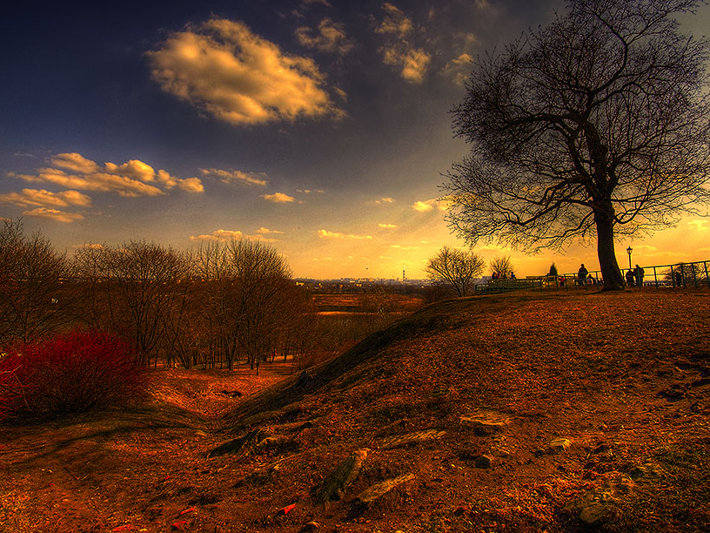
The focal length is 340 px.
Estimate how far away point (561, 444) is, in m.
3.652
